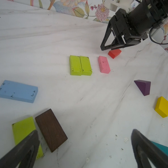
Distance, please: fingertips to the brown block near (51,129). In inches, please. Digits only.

3.6

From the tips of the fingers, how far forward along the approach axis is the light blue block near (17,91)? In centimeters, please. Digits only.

9.0

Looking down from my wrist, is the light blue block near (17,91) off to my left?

Yep.

